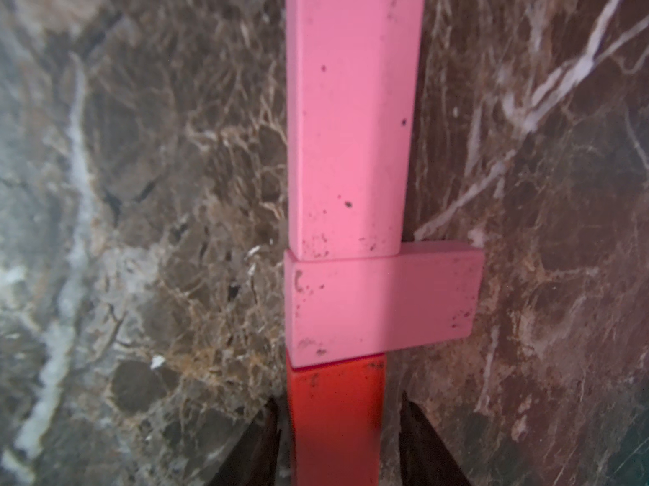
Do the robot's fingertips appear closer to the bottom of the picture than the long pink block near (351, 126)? Yes.
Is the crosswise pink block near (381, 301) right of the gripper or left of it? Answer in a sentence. Aligning the TCP with the crosswise pink block near (381, 301) requires a shift to the right.
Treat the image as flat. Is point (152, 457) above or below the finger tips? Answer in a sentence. Point (152, 457) appears below the finger tips in the image.
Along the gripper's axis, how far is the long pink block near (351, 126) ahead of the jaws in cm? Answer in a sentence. The remaining forward travel before the fingers are even with the long pink block near (351, 126) is 1 centimetre.
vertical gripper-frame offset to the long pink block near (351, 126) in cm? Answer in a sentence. The up/down move of the end effector in its own frame that lines it up with the long pink block near (351, 126) is 8 centimetres up.
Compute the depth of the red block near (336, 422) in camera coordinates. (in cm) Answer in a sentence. Along the camera's viewing axis, the red block near (336, 422) is 9 centimetres out.
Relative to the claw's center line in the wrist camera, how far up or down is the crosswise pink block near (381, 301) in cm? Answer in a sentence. Relative to where the jaws point in the wrist view, the crosswise pink block near (381, 301) is 4 centimetres up.
